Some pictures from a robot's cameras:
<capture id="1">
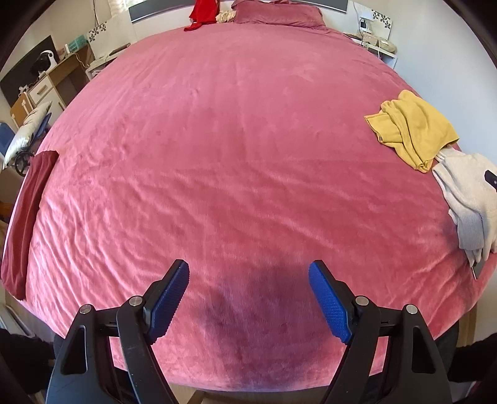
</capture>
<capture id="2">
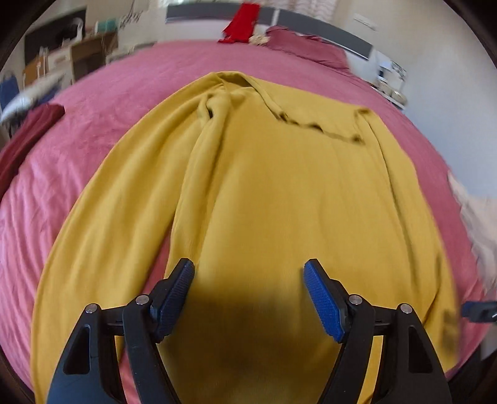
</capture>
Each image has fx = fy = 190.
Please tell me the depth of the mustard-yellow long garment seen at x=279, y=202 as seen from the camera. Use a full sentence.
From the lens, the mustard-yellow long garment seen at x=279, y=202 is about 14.1 centimeters away.
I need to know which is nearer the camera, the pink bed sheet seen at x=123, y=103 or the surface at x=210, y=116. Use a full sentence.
From the camera's viewpoint, the closer of the pink bed sheet seen at x=123, y=103 and the surface at x=210, y=116 is the surface at x=210, y=116.
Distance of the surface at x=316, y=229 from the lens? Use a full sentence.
As far as I can tell, the surface at x=316, y=229 is 13.6 centimeters from the camera.
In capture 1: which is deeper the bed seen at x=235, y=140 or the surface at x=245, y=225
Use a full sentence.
Out of the bed seen at x=235, y=140 and the surface at x=245, y=225, the one further from the camera is the bed seen at x=235, y=140.
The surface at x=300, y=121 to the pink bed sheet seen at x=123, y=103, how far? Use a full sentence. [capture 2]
The distance separating the surface at x=300, y=121 and the pink bed sheet seen at x=123, y=103 is roughly 25.3 centimeters.
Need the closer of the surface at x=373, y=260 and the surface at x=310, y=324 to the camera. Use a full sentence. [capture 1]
Of the two, the surface at x=373, y=260 and the surface at x=310, y=324, the one nearest the camera is the surface at x=310, y=324.
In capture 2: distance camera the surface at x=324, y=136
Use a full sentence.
Relative to the camera, the surface at x=324, y=136 sits at a depth of 20.8 centimeters.
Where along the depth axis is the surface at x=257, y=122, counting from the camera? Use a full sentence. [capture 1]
The z-distance from the camera to the surface at x=257, y=122 is 31.2 centimeters.
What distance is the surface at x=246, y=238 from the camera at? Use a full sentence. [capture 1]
Relative to the camera, the surface at x=246, y=238 sits at a depth of 22.7 centimeters.
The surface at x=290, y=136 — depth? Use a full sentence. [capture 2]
The depth at the surface at x=290, y=136 is 19.1 centimeters.
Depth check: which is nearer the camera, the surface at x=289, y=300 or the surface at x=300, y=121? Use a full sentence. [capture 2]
Looking at the surface at x=289, y=300 and the surface at x=300, y=121, the camera sits closer to the surface at x=289, y=300.
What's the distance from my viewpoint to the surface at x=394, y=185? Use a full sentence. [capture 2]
The estimated depth of the surface at x=394, y=185 from the camera is 18.0 centimeters.
